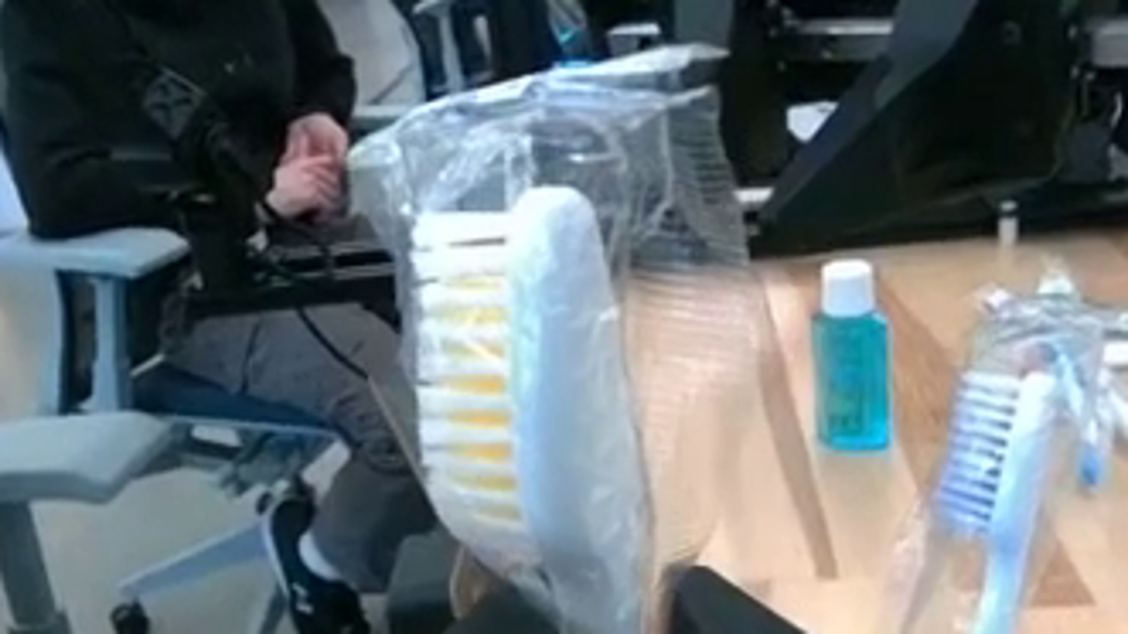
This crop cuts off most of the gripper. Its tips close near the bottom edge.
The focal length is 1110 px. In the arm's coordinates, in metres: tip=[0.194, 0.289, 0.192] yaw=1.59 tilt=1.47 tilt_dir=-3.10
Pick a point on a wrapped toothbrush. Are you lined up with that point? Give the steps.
Wrapped toothbrush: at (540, 451)
Going straight down, the gripper lands at: (613, 611)
Error right in the image ≈ -0.003 m
Error up in the image ≈ -0.012 m (as if seen from straight overhead; perspective puts the point's pixel above the landing spot)
Image right, in the arm's axes = (cos(yaw), sin(yaw)) = (cos(1.59), sin(1.59)) = (-0.019, 1.000)
Image up, in the arm's axes = (-sin(yaw), cos(yaw)) = (-1.000, -0.019)
Move = error right · image right + error up · image up = -0.003 · (-0.019, 1.000) + (-0.012) · (-1.000, -0.019) = (0.012, -0.003) m
New position = tip + move = (0.194, 0.289) + (0.012, -0.003) = (0.206, 0.286) m
Length of the move = √(0.012² + (-0.003)²) = 0.012 m
Lined up (within 0.02 m)? 0.012 < 0.02, so yes
